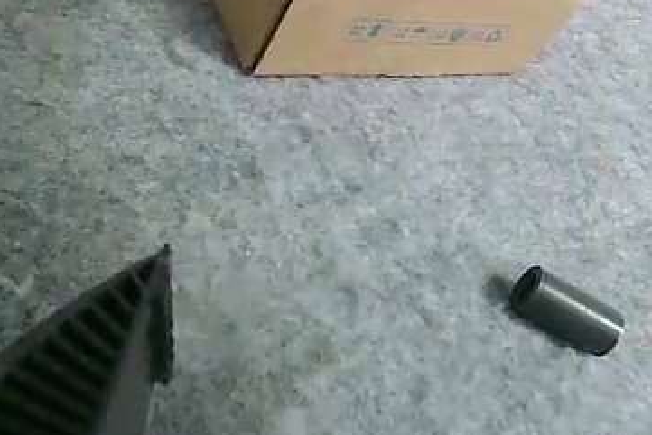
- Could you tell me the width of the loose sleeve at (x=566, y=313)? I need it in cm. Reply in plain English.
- From the image, the width of the loose sleeve at (x=566, y=313) is estimated at 2 cm.
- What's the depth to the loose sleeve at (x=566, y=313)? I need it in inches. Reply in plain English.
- The loose sleeve at (x=566, y=313) has a depth from the camera of 11 in.
